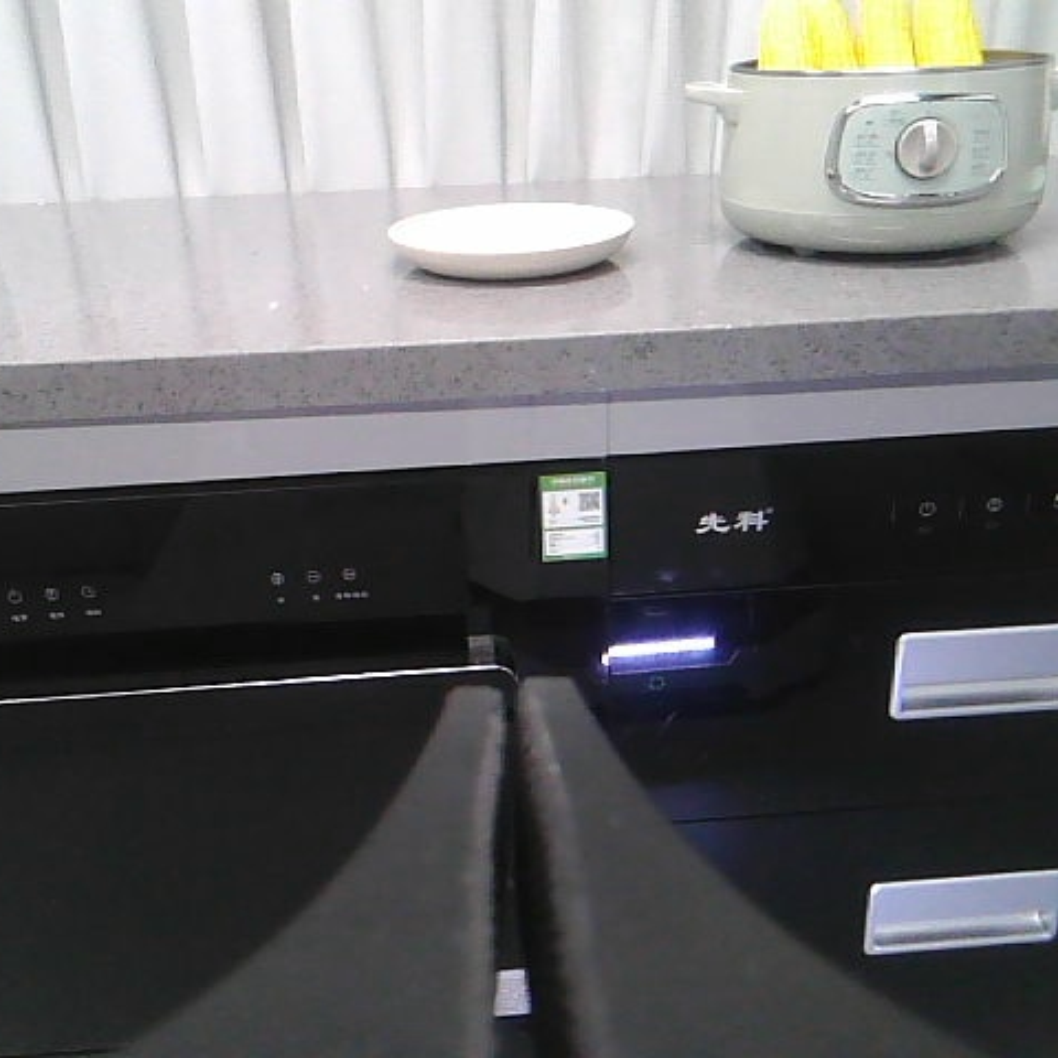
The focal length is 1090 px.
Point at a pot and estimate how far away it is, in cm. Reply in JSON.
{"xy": [900, 159], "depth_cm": 75.4}
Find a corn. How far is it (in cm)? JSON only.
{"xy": [940, 42], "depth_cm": 87.1}
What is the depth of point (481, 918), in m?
0.07
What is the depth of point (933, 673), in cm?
80.9
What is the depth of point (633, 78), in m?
1.22
